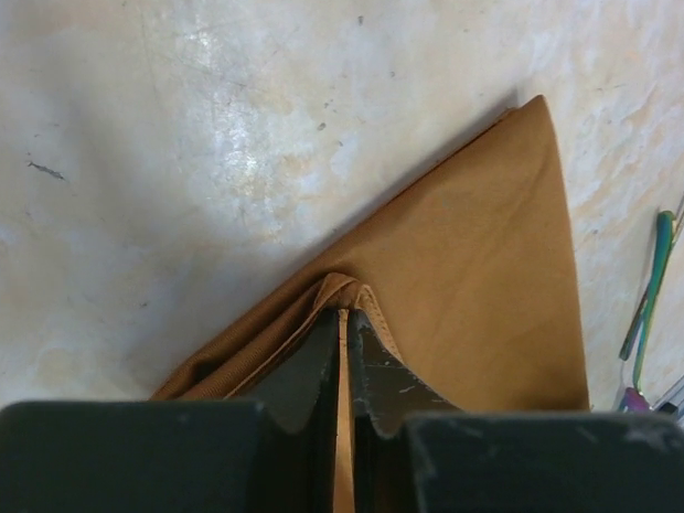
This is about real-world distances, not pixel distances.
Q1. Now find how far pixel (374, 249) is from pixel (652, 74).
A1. roughly 16.3 centimeters

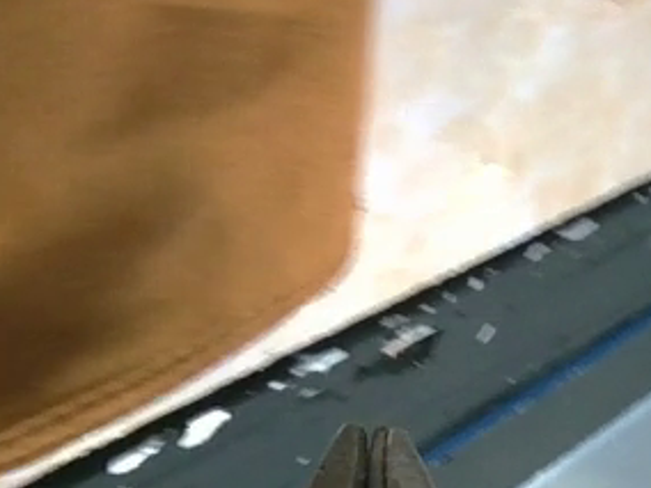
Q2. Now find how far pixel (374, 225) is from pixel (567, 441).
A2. roughly 18.0 centimeters

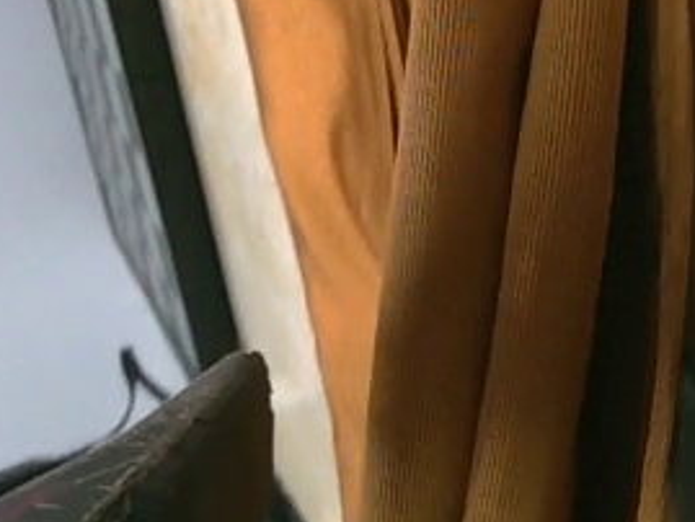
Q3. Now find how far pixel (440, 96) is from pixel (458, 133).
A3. roughly 0.5 centimeters

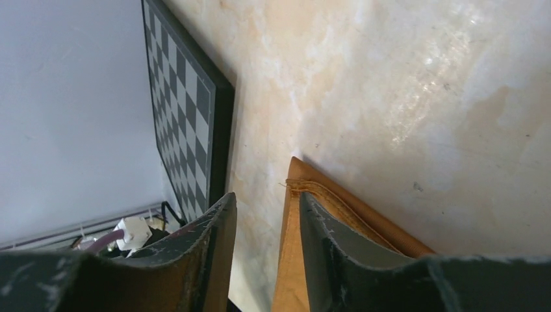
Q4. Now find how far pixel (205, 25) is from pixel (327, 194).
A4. roughly 21.7 centimeters

